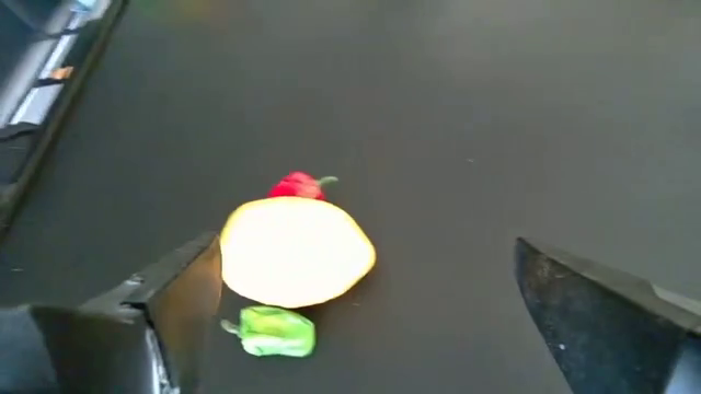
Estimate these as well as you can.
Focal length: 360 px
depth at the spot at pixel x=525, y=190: 20.3 cm.
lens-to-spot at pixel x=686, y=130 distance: 20.0 cm.
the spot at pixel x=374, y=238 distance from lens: 20.9 cm.
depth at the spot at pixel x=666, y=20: 24.1 cm.
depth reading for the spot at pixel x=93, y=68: 37.4 cm.
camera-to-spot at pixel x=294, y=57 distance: 30.8 cm.
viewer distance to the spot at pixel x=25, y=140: 32.5 cm.
